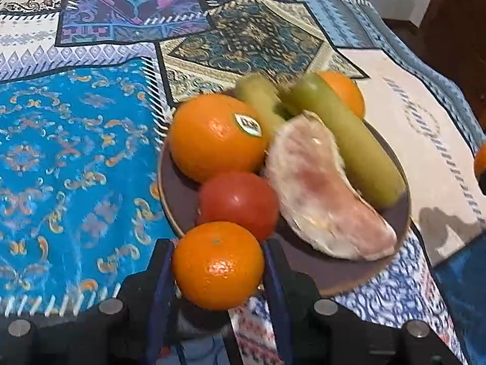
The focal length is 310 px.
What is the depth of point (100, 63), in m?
0.316
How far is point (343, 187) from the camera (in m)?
0.180
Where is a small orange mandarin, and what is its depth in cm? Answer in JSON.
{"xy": [217, 265], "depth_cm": 10.1}
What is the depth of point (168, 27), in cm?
37.3
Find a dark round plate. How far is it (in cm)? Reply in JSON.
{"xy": [346, 277], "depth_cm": 17.4}
